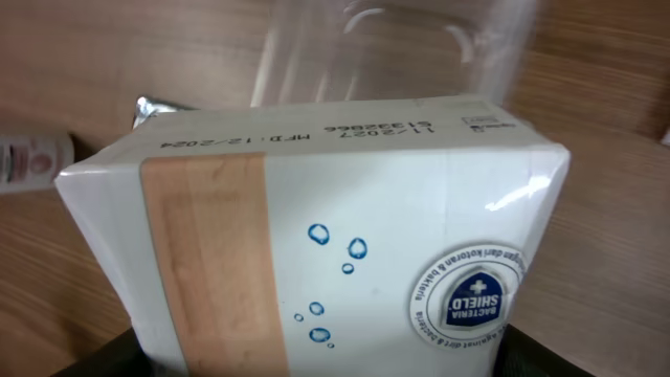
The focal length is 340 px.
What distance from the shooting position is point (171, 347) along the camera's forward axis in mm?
65

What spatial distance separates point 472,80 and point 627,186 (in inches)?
5.40

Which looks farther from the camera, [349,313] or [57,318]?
[57,318]

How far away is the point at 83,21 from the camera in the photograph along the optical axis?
0.34 meters

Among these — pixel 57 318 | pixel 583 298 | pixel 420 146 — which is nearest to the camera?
pixel 420 146

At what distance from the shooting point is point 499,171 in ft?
0.17

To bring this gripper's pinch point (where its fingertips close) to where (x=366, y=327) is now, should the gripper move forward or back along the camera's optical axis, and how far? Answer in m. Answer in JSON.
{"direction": "back", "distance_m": 0.033}

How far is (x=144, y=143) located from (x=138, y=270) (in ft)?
0.07

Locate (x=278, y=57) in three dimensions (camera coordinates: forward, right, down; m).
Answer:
(0.300, -0.047, -0.115)

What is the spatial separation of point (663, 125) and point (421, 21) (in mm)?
188

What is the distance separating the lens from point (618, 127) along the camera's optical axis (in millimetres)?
245

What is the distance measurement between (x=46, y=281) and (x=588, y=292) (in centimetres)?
54.9

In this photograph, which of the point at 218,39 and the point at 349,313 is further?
the point at 218,39

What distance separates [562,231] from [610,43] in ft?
0.46

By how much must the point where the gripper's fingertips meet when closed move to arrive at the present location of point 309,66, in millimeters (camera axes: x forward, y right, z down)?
(200, -19, -140)

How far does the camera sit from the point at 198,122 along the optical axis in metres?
0.07

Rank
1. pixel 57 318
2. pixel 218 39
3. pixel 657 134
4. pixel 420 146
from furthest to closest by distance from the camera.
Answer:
pixel 57 318, pixel 218 39, pixel 657 134, pixel 420 146

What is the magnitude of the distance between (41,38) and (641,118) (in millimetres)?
556

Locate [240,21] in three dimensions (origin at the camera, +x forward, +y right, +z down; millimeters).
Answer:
(305, -83, -150)

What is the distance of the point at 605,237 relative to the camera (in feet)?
0.83

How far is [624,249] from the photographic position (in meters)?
0.25

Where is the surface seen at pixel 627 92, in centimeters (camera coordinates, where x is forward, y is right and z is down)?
(24.1, 21.2, -6.8)

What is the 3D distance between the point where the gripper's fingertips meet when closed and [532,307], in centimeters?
24.7

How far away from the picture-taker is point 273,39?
300 mm

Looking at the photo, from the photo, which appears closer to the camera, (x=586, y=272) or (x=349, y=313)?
(x=349, y=313)

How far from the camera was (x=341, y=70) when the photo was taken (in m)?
0.29

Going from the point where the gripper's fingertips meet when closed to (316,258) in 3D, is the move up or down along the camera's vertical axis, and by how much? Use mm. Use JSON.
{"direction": "up", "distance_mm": 23}
